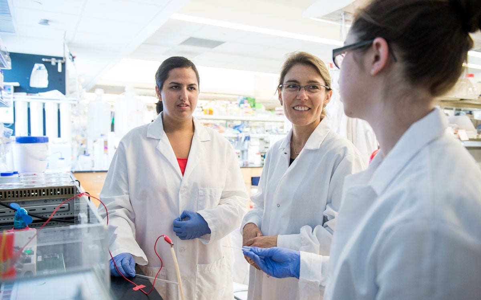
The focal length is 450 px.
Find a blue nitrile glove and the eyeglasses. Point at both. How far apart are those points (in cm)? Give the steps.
Blue nitrile glove: pixel (275, 260), depth ≈ 128.8 cm
Eyeglasses: pixel (352, 47), depth ≈ 97.5 cm
Gap across the image ≈ 55.5 cm
Depth gap = 128.8 − 97.5 = 31.3 cm
Total distance = √(gap across the image² + depth gap²) = √(55.5² + 31.3²) = 63.7 cm
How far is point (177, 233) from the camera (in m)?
1.575
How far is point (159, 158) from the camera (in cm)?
167.2
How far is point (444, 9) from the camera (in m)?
0.895
